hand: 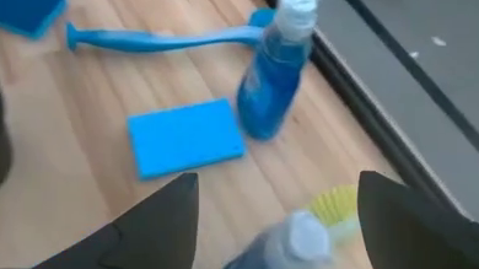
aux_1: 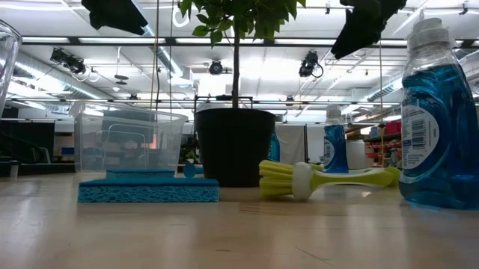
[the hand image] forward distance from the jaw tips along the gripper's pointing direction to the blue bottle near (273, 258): 8 centimetres
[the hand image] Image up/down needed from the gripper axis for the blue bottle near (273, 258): Down
